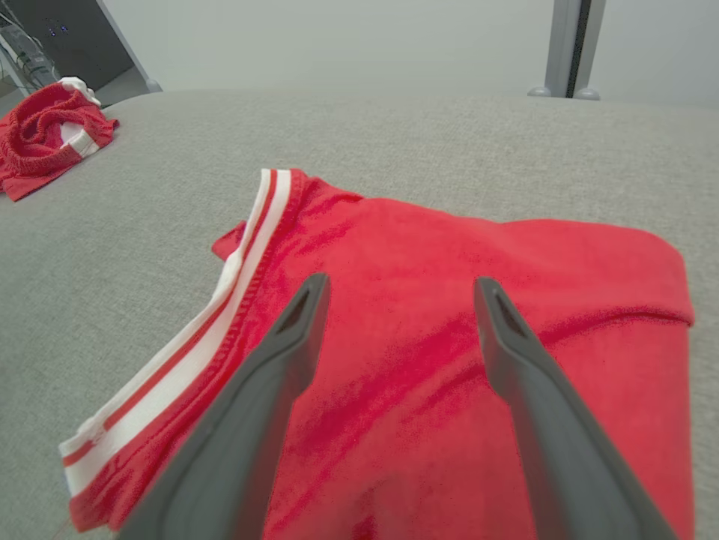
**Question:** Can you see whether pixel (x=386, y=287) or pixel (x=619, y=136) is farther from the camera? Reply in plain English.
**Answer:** Between pixel (x=386, y=287) and pixel (x=619, y=136), the greater distance from the camera belongs to pixel (x=619, y=136).

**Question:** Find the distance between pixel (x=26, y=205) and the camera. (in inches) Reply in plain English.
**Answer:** In this image, the depth of pixel (x=26, y=205) is roughly 14.4 in.

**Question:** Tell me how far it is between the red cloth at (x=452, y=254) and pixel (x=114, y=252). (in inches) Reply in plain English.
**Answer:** The distance from the red cloth at (x=452, y=254) to pixel (x=114, y=252) is 9.4 in.

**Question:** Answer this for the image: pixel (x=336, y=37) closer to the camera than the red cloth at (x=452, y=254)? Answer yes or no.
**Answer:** no

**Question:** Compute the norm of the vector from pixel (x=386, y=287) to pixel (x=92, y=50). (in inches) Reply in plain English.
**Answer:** Straight-line distance, pixel (x=386, y=287) to pixel (x=92, y=50): 91.6 in.

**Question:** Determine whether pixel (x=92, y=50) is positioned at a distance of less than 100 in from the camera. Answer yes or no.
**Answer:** yes

